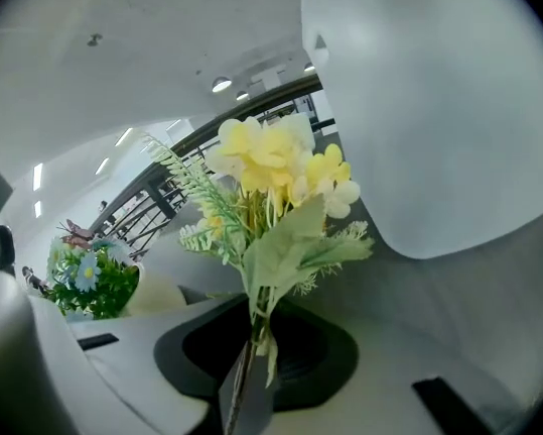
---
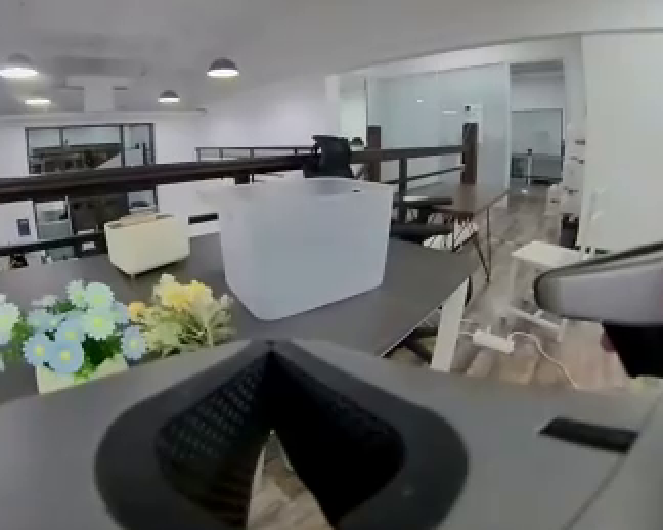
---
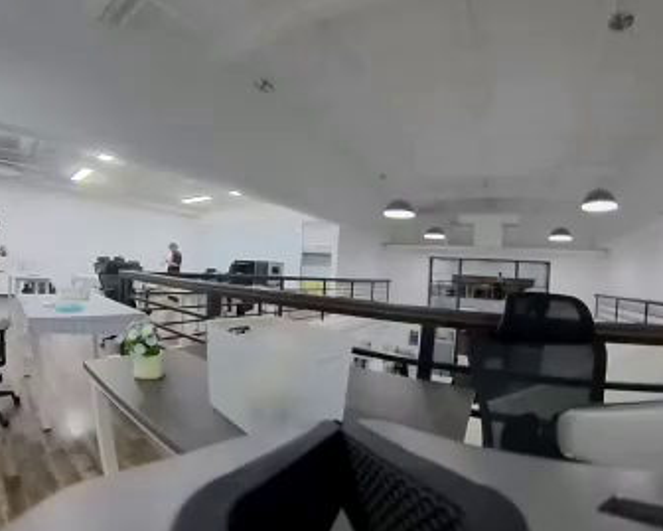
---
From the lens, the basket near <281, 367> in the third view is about 55cm away.
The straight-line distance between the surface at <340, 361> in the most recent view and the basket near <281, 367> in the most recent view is 17cm.
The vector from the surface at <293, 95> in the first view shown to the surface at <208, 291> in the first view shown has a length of 74cm.
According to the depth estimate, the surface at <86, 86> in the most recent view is 197cm from the camera.
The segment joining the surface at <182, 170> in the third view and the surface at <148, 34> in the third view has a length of 147cm.
